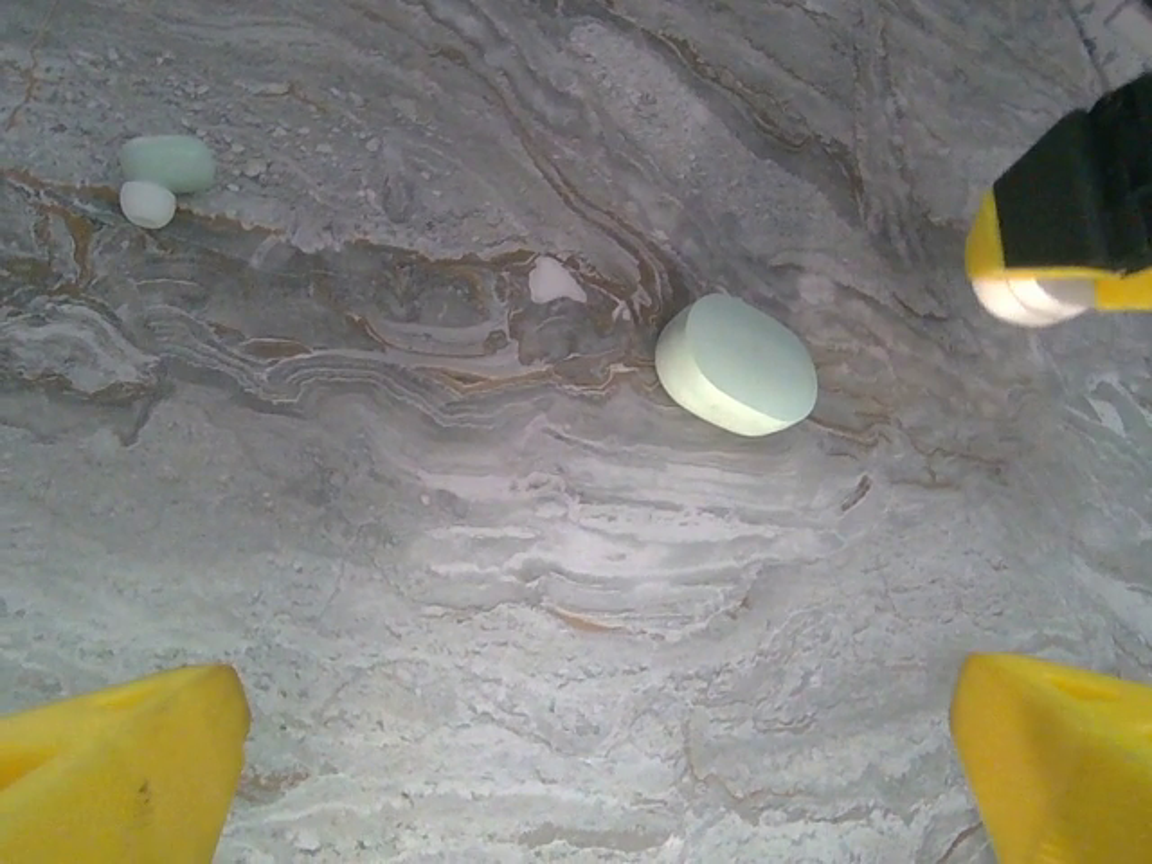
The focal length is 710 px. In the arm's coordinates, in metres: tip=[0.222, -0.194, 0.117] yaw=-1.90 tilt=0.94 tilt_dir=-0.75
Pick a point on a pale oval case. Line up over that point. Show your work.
Pale oval case: pixel (735, 366)
Going straight down, the gripper lands at: (391, 706)
Offset right in the image ≈ 0.097 m
Offset up in the image ≈ 0.107 m
Image right, in the arm's axes = (cos(yaw), sin(yaw)) = (cos(-1.90), sin(-1.90)) = (-0.323, -0.946)
Image up, in the arm's axes = (-sin(yaw), cos(yaw)) = (0.946, -0.323)
Move = offset right · image right + offset up · image up = 0.097 · (-0.323, -0.946) + 0.107 · (0.946, -0.323) = (0.070, -0.126) m
New position = tip + move = (0.222, -0.194) + (0.070, -0.126) = (0.292, -0.320) m
Distance to move = √(0.070² + (-0.126)²) = 0.144 m
Lined up before the move (within 0.02 m)? 0.144 ≥ 0.02, so no
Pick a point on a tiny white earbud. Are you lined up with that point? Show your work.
Tiny white earbud: pixel (148, 204)
Going straight down, the gripper lands at: (391, 706)
Offset right in the image ≈ -0.078 m
Offset up in the image ≈ 0.116 m
Image right, in the arm's axes = (cos(yaw), sin(yaw)) = (cos(-1.90), sin(-1.90)) = (-0.323, -0.946)
Image up, in the arm's axes = (-sin(yaw), cos(yaw)) = (0.946, -0.323)
Move = offset right · image right + offset up · image up = -0.078 · (-0.323, -0.946) + 0.116 · (0.946, -0.323) = (0.135, 0.036) m
New position = tip + move = (0.222, -0.194) + (0.135, 0.036) = (0.357, -0.158) m
Distance to move = √(0.135² + 0.036²) = 0.140 m
Lined up (within 0.02 m)? 0.140 ≥ 0.02, so no
